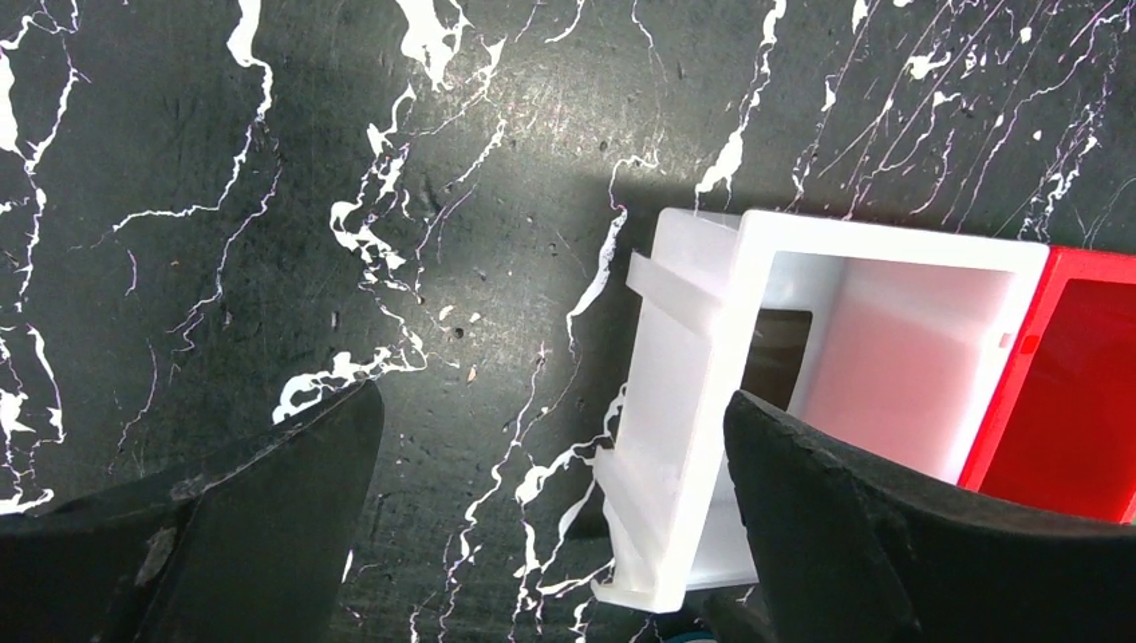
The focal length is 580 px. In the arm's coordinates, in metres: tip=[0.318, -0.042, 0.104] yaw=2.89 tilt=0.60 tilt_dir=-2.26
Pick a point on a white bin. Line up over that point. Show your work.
White bin: pixel (916, 295)
Going straight down, the gripper lands at: (488, 300)
Gap right in the image: about 0.169 m
Gap up in the image: about 0.001 m
Image right, in the arm's axes = (cos(yaw), sin(yaw)) = (cos(2.89), sin(2.89)) = (-0.969, 0.249)
Image up, in the arm's axes = (-sin(yaw), cos(yaw)) = (-0.249, -0.969)
Move = gap right * image right + gap up * image up = 0.169 * (-0.969, 0.249) + 0.001 * (-0.249, -0.969) = (-0.164, 0.041) m
Target = tip + move = (0.318, -0.042) + (-0.164, 0.041) = (0.154, -0.001) m
Distance to move = sqrt((-0.164)^2 + 0.041^2) = 0.169 m
Lined up to begin with (within 0.02 m)? 0.169 >= 0.02, so no
